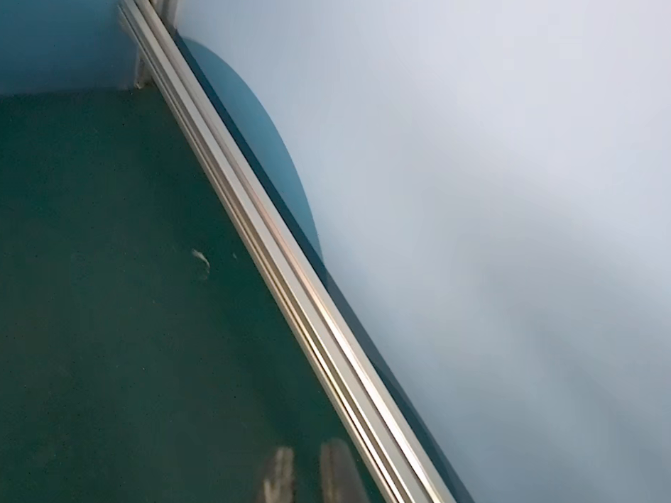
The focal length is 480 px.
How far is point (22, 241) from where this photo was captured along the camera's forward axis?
419 mm

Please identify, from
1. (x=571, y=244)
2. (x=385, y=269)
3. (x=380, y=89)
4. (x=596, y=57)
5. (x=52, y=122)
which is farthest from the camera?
(x=52, y=122)

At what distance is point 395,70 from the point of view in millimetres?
356

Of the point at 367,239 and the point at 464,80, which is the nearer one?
the point at 464,80

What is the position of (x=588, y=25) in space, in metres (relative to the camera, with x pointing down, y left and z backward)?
(-0.114, -0.134, -0.259)

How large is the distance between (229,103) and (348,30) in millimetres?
196

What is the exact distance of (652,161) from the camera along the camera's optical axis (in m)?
0.26

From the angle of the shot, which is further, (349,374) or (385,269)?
(385,269)

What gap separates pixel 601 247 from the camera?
11.07 inches

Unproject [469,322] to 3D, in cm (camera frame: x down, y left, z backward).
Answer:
(4.5, -9.5, -35.9)

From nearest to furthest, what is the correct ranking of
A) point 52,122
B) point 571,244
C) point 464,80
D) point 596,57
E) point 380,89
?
point 596,57
point 571,244
point 464,80
point 380,89
point 52,122

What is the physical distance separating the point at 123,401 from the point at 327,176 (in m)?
0.25

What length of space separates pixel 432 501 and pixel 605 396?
0.13 m

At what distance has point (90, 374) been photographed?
0.38m

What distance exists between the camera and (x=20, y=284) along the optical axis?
1.303ft

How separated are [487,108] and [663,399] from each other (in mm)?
180

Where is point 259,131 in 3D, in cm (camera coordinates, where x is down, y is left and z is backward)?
(-12.2, 8.3, -49.8)

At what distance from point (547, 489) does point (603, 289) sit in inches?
5.45

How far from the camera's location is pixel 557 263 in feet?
0.99

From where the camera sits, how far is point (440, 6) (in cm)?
31.8

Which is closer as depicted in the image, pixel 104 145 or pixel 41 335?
pixel 41 335

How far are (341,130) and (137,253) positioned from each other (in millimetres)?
231

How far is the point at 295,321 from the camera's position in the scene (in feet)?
1.34
